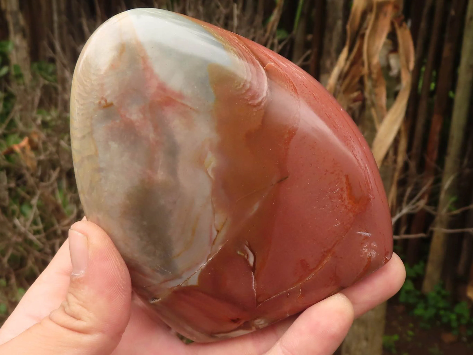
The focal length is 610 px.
How wide is the polished jasper stone @ <222, 174> from the gripper's point of view? 9.0 cm
How far from the camera would you say the polished jasper stone @ <222, 174> is? 20.6 cm
